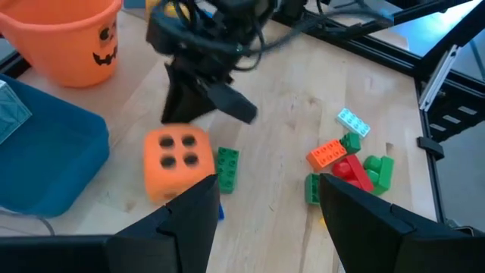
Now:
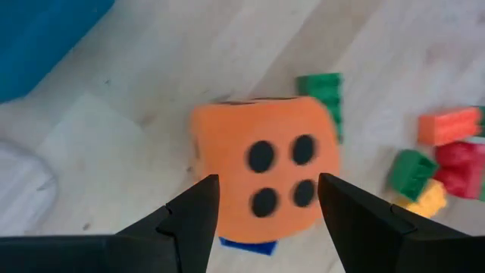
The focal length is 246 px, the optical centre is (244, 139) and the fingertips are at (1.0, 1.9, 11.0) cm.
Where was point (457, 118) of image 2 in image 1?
[326, 147]
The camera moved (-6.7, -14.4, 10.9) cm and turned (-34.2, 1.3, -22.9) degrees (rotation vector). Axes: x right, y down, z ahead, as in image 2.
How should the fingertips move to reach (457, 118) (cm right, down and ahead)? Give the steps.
Same point in image 1: (326, 147)
Lens distortion: small
Corrected for the turn = (326, 147) rotated by (34.2, -1.3, 22.9) degrees = (351, 27)
Shift in x = 351 - 457 = -106 px
Pixels from centre = 351 - 244 = 107 px
Depth = (focal length * move right - pixels from centre * move ahead) / shift = (246 * (-6.7) - 107 * 10.9) / (-106) = (-1648.2 - 1166.3) / (-106) = -2814.5 / (-106) = 26.6 cm
Right of the camera ~ 23.3 cm
Down from the camera ~ -2.2 cm
From the fingertips = (right, down, depth) - fingertips = (23.3, -2.2, 26.6) - (1.0, 1.9, 11.0) = (22.3, -4.1, 15.6) cm
Would the fingertips close on that exact spot? no
